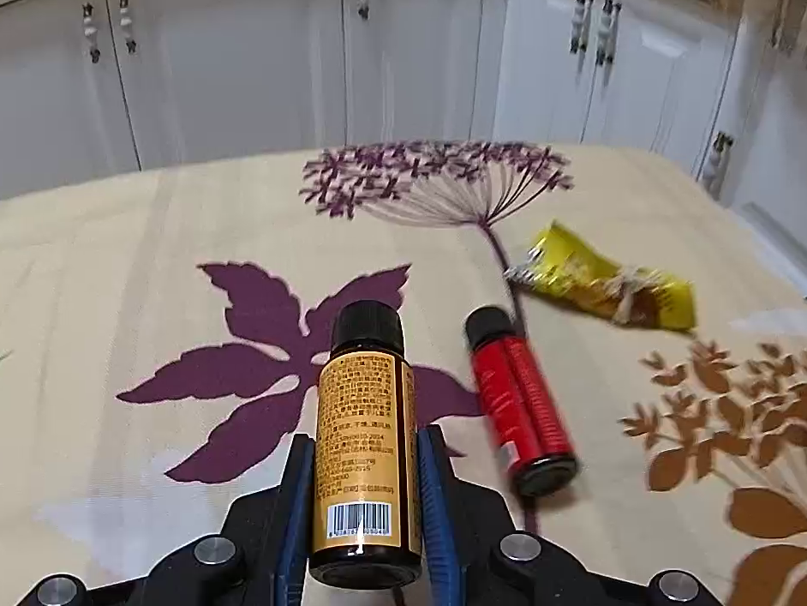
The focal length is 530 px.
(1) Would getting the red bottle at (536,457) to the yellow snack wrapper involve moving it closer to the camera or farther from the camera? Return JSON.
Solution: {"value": "farther"}
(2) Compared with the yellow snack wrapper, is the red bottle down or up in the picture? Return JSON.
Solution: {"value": "down"}
